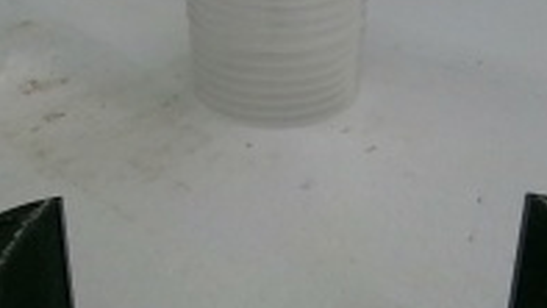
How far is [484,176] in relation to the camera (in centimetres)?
21.0

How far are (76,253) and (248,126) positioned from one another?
0.086m

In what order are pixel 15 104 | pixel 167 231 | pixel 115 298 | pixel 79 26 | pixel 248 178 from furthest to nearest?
pixel 79 26
pixel 15 104
pixel 248 178
pixel 167 231
pixel 115 298

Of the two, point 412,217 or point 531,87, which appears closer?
point 412,217

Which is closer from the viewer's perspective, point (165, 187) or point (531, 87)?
point (165, 187)

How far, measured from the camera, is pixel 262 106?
227 mm

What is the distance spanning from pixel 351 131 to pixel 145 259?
96 millimetres

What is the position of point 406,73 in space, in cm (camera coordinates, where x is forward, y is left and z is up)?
(27.0, -5.7, 3.4)

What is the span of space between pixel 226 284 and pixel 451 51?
17.4cm

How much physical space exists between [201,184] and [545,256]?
128 millimetres

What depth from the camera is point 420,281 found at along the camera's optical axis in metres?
0.170

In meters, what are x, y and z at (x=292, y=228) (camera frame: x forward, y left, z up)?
(0.187, -0.006, -0.023)

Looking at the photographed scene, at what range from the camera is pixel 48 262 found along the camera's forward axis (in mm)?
89

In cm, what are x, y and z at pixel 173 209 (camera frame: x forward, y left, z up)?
(19.3, 3.3, -1.8)

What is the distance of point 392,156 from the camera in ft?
0.717

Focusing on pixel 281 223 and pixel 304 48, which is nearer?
pixel 281 223

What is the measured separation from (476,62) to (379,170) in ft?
0.317

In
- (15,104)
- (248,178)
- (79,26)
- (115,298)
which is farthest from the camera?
(79,26)

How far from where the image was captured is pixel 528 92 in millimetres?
257

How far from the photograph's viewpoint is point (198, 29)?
22.8cm

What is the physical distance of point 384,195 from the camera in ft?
0.659

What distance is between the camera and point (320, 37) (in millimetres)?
217

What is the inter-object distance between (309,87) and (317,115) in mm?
13
